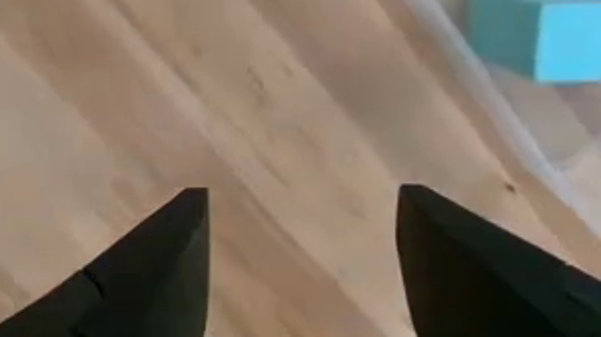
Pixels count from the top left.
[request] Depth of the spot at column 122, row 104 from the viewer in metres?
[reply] From where the picture was taken, the spot at column 122, row 104 is about 0.288 metres away.
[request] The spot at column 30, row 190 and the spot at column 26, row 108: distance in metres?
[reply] Straight-line distance, the spot at column 30, row 190 to the spot at column 26, row 108: 0.039 metres.
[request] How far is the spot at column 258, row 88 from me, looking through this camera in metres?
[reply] The photo places the spot at column 258, row 88 at a depth of 0.299 metres.
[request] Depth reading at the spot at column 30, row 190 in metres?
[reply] The scene depth at the spot at column 30, row 190 is 0.292 metres.
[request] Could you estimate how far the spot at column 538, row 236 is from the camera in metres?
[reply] The photo places the spot at column 538, row 236 at a depth of 0.356 metres.
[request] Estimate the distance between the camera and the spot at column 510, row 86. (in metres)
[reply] The distance between the lens and the spot at column 510, row 86 is 0.324 metres.
